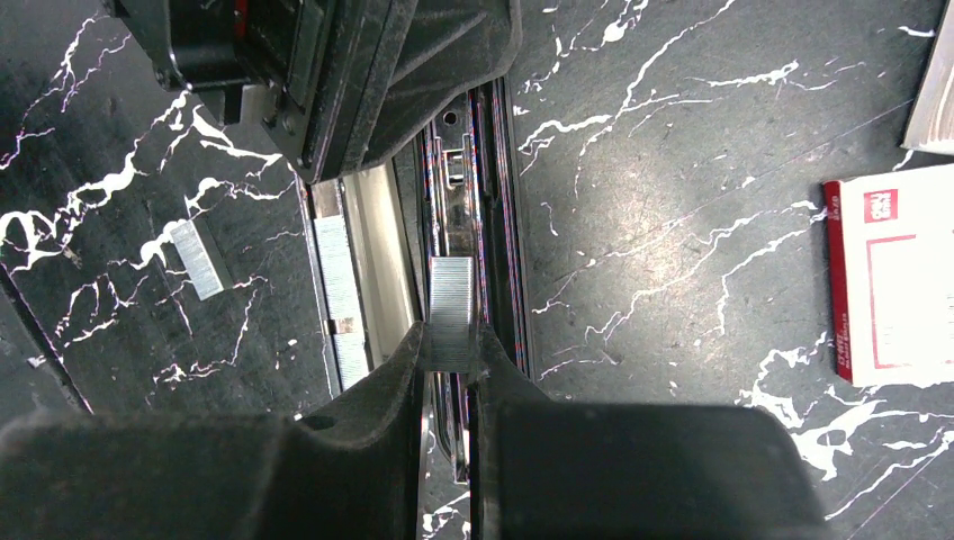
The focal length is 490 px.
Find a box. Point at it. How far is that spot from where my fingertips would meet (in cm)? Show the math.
Where the fingertips would meet: pixel (452, 332), depth ~ 14.9 cm
Box: pixel (889, 208), depth ~ 15.0 cm
Ahead = object depth - fingertip depth = 15.0 - 14.9 = 0.1 cm
Right of the fingertips ~ 13.6 cm
Down from the fingertips ~ -3.8 cm
Total distance = sqrt(ahead**2 + right**2 + down**2) = sqrt(0.1**2 + 13.6**2 + (-3.8)**2) = 14.1 cm
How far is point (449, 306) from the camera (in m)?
0.144
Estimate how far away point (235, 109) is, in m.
0.085
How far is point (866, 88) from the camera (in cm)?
15.6
